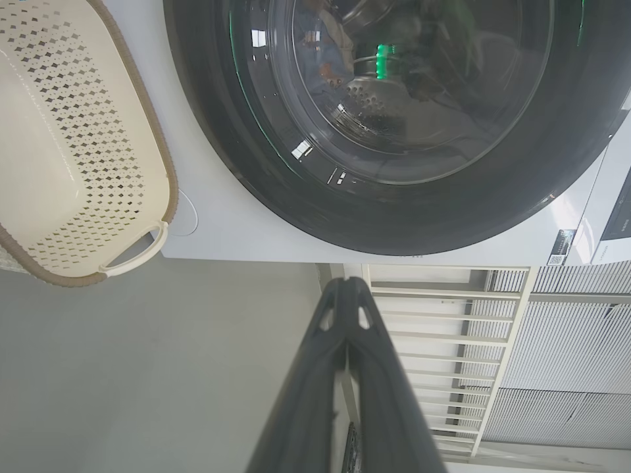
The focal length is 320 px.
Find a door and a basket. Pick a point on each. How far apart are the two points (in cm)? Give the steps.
Door: pixel (250, 151), depth ≈ 37.4 cm
Basket: pixel (145, 131), depth ≈ 40.9 cm
Offset in the image plane ≈ 15.4 cm
Depth offset = 40.9 - 37.4 = 3.5 cm
Straight-line distance = √(offset in the image plane² + depth offset²) = √(15.4² + 3.5²) = 15.8 cm
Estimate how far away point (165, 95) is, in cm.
38.8
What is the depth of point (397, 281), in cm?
165.6
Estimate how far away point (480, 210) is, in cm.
37.6
